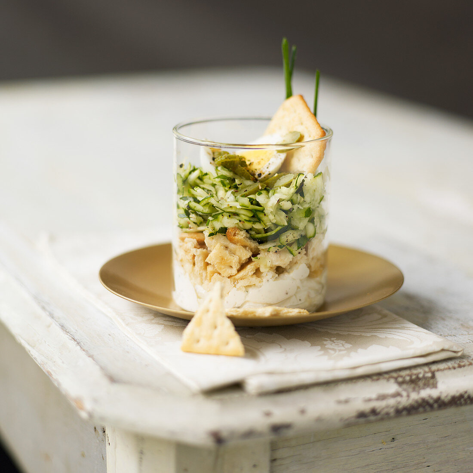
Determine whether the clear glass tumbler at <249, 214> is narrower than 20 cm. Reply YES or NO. YES
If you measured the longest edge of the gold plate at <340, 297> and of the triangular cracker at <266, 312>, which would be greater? gold plate
